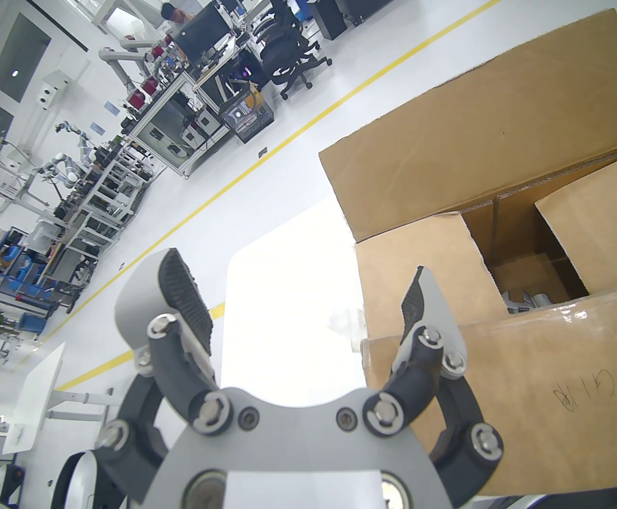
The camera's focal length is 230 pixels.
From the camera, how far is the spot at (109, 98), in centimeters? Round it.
Its depth is about 501 cm.
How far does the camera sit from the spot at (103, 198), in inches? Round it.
The depth is 154 in.
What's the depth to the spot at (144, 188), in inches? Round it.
182 in or so.
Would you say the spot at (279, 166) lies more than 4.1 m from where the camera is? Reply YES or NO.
NO
